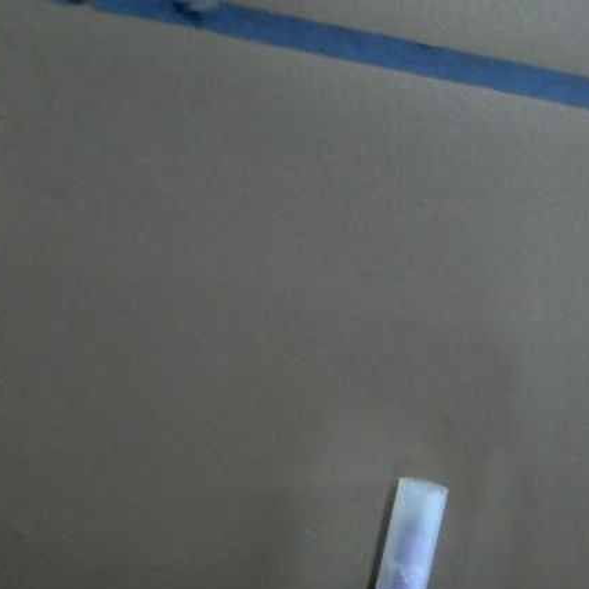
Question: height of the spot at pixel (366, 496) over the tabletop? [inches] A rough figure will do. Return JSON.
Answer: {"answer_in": 0}

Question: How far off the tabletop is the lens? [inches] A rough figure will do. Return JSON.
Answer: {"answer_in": 8}

